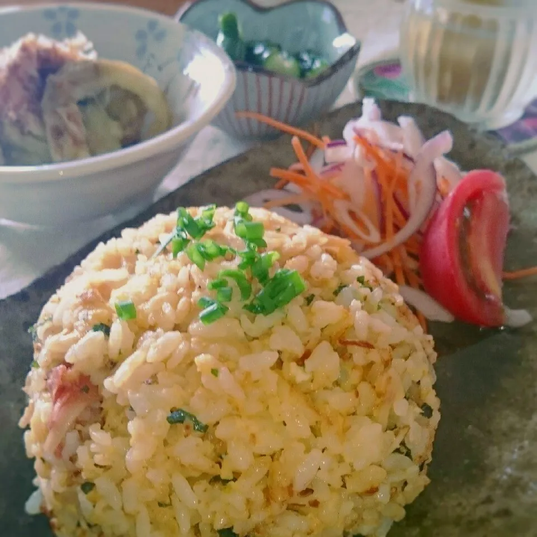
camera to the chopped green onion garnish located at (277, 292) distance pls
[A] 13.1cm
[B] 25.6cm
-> [B] 25.6cm
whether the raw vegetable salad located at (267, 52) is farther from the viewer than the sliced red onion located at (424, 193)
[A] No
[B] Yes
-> [B] Yes
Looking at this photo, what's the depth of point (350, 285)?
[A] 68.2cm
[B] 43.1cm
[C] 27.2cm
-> [C] 27.2cm
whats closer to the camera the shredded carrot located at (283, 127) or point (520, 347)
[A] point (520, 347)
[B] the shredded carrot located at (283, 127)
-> [A] point (520, 347)
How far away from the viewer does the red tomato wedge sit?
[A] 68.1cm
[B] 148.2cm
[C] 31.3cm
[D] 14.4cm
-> [C] 31.3cm
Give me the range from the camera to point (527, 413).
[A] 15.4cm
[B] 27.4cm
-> [B] 27.4cm
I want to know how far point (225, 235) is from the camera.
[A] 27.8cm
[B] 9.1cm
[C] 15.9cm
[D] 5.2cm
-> [A] 27.8cm
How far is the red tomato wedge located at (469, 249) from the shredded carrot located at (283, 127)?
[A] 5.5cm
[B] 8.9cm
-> [B] 8.9cm
